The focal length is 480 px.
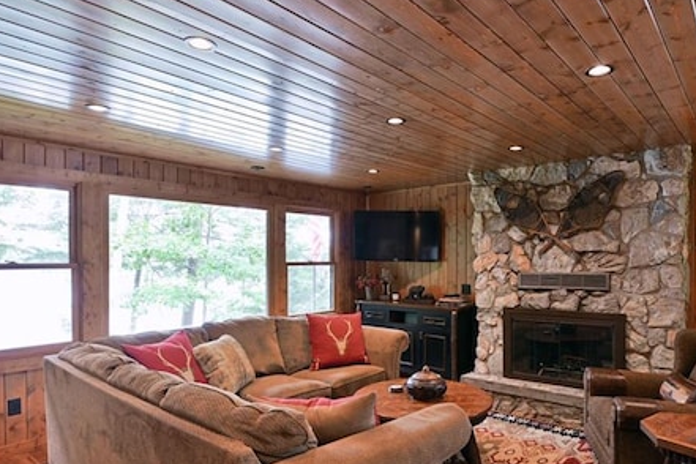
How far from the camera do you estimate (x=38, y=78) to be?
264 cm

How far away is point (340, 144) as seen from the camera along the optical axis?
12.9 feet

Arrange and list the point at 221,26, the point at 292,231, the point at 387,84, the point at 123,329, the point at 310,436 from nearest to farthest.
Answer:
the point at 310,436 < the point at 221,26 < the point at 387,84 < the point at 123,329 < the point at 292,231

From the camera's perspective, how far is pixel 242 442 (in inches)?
62.8

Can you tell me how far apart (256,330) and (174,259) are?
1275 millimetres

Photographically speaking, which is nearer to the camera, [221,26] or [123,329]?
[221,26]

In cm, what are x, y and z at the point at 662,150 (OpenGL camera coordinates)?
(268, 69, -386)

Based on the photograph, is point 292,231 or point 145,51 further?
point 292,231

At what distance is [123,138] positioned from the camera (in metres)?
3.87

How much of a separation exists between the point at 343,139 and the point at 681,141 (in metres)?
2.68

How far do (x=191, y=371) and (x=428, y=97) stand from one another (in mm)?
2294

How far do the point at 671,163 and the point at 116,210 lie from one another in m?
4.79

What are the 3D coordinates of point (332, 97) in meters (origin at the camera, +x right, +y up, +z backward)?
(-0.08, 0.77, -2.81)

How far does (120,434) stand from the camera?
216 centimetres

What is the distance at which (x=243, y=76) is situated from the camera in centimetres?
254

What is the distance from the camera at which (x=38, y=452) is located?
3680 mm

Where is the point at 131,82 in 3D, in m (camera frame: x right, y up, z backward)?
(-1.12, 0.77, -2.69)

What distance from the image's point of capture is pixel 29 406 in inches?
150

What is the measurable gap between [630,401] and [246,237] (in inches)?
158

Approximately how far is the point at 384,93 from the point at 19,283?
3142mm

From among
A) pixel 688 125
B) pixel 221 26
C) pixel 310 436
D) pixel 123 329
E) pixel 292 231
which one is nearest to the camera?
pixel 310 436

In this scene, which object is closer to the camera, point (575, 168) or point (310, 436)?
point (310, 436)

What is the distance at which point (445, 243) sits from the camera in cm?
581
